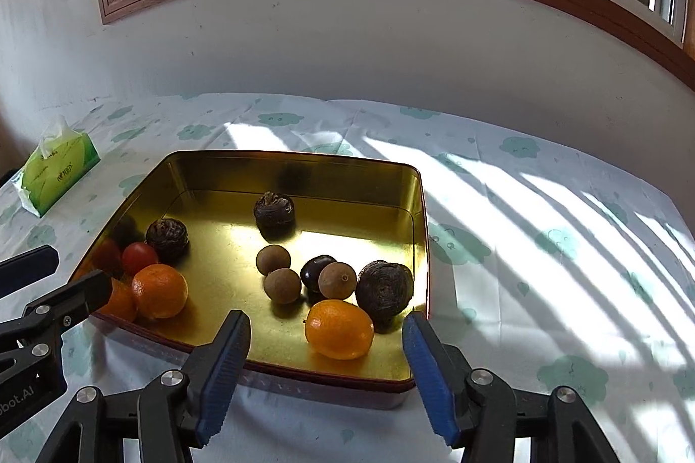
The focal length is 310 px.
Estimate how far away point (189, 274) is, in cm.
23.0
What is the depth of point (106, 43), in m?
0.609
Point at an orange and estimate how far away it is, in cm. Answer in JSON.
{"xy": [340, 330], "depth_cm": 16.7}
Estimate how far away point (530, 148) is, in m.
0.360
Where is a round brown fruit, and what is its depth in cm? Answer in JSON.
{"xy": [337, 280], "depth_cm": 18.9}
